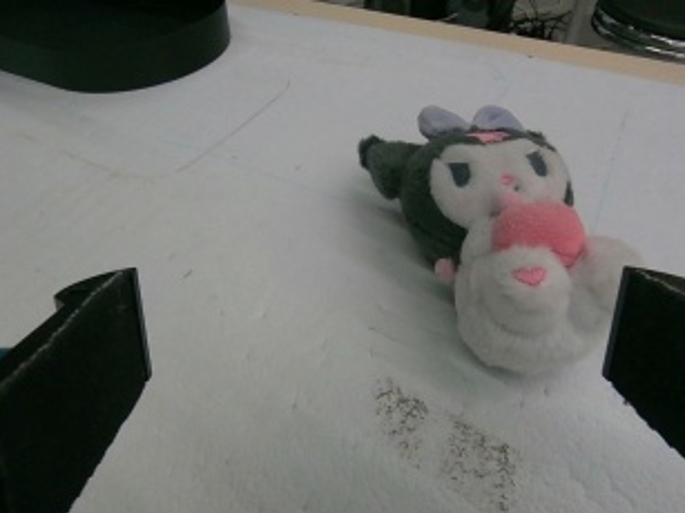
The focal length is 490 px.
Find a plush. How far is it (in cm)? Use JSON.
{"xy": [478, 186], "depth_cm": 16.9}
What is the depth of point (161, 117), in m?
0.307
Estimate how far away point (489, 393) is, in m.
0.167
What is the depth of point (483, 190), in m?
0.168
